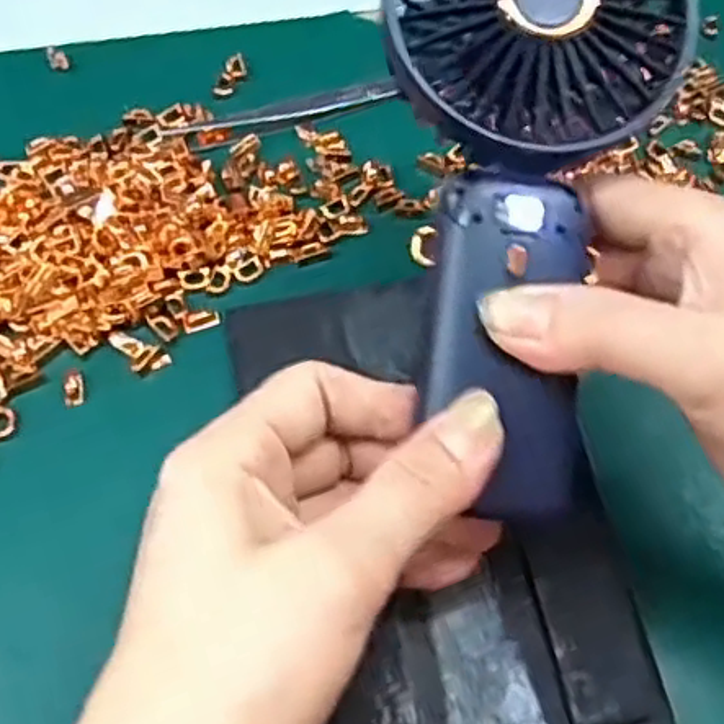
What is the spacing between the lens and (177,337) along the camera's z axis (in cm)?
35.7

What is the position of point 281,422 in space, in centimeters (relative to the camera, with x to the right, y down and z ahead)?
(-2.1, 1.5, 24.6)

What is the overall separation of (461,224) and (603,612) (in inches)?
5.31

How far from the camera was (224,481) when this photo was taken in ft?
0.739

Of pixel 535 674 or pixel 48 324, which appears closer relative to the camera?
pixel 535 674

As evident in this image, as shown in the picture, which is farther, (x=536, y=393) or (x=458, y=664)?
(x=458, y=664)

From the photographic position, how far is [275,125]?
1.320ft

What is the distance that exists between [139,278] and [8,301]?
0.048 m

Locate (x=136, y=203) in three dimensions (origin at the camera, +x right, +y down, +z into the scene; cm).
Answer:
(-9.0, -6.4, 37.3)

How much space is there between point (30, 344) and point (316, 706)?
8.06 inches

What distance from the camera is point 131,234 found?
14.39 inches

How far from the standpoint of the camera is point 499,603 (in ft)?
0.985

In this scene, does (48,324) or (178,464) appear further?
(48,324)

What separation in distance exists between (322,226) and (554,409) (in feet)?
0.534

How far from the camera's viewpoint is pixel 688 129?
404 millimetres

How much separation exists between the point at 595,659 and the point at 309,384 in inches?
4.94

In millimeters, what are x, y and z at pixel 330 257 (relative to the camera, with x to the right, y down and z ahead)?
(-12, -43, 373)

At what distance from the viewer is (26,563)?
330mm

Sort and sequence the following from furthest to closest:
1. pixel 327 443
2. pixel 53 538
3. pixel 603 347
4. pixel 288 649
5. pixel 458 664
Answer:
pixel 53 538 → pixel 458 664 → pixel 327 443 → pixel 603 347 → pixel 288 649

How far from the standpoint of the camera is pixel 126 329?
35.5 cm

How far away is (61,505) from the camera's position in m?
0.340

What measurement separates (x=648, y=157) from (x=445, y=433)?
226 mm

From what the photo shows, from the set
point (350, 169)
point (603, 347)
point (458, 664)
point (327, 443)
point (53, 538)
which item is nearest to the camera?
point (603, 347)
